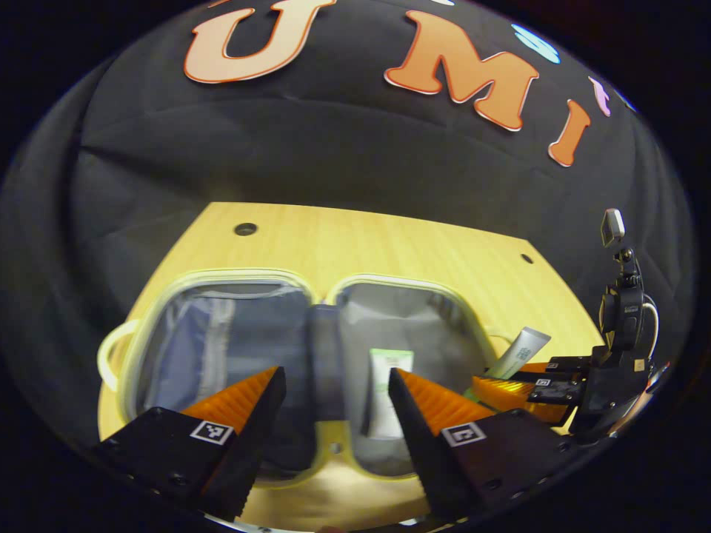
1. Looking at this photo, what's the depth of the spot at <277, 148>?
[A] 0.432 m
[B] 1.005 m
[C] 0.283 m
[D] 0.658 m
[A] 0.432 m
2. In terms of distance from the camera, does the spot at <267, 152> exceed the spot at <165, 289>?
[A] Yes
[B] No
[A] Yes
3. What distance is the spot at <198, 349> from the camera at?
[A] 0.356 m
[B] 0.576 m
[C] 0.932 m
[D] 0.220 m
[D] 0.220 m
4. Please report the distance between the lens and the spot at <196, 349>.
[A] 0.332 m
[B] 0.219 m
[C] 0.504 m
[B] 0.219 m
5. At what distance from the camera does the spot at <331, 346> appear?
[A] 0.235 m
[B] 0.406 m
[A] 0.235 m
